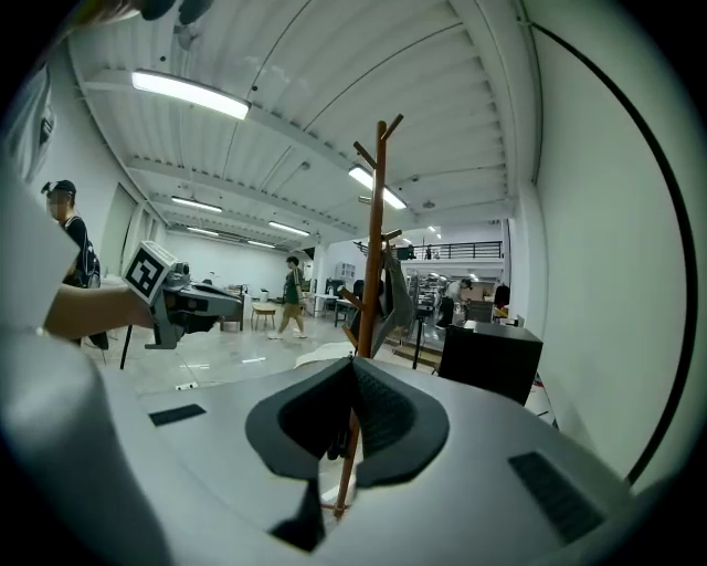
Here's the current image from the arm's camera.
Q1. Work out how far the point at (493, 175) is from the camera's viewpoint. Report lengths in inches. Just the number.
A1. 63.0

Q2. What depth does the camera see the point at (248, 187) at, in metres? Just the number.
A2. 2.642

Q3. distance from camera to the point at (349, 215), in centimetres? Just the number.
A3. 376.3

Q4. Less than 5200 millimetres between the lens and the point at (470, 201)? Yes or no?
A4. yes

